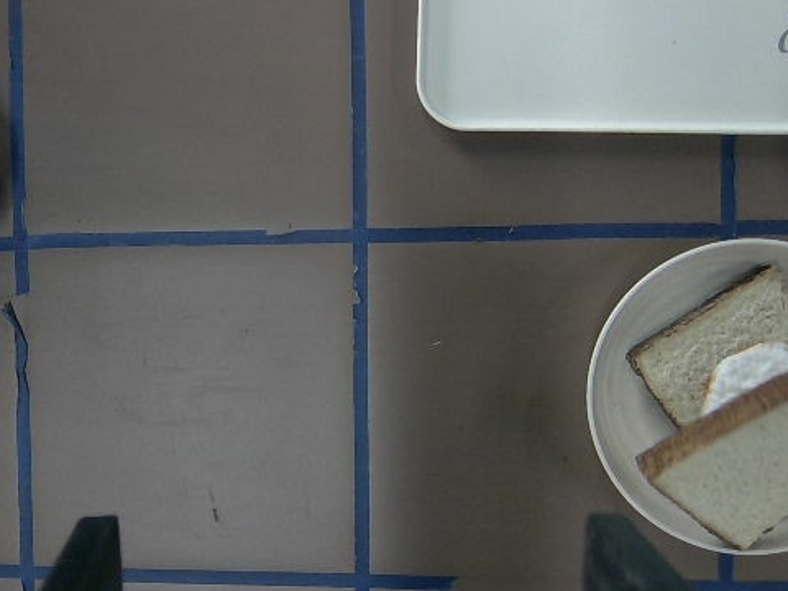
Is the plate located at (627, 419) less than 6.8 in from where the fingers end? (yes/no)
no
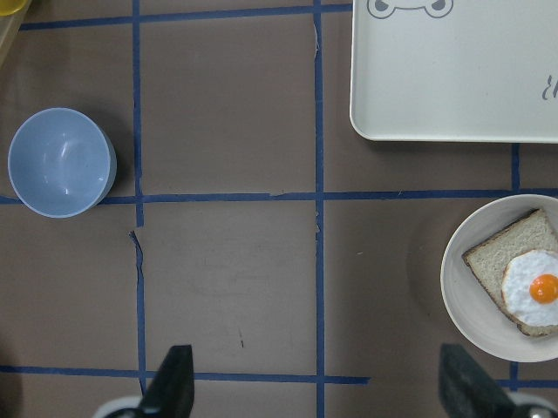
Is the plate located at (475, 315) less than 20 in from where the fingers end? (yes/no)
yes
